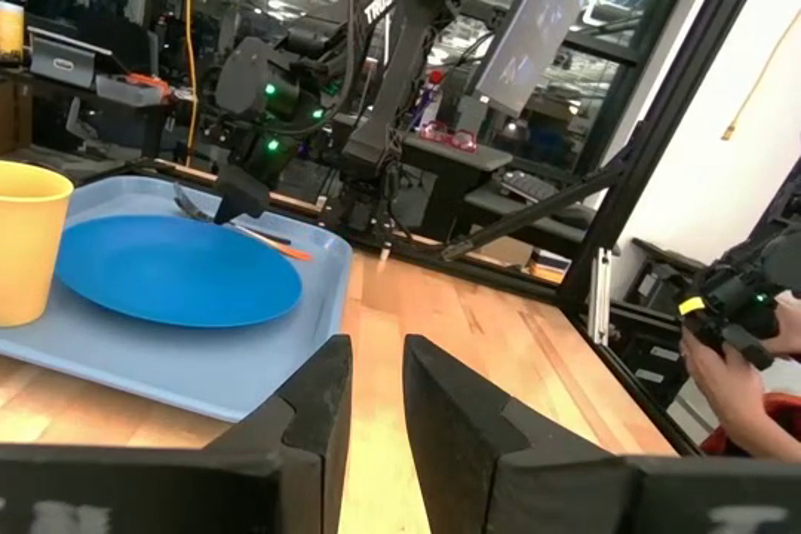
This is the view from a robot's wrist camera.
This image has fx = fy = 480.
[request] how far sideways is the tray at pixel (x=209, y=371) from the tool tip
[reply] Left 10.9 centimetres.
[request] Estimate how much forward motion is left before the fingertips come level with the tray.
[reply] 24.1 centimetres.
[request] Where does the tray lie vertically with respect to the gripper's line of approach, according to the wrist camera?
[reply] Down 15.3 centimetres.
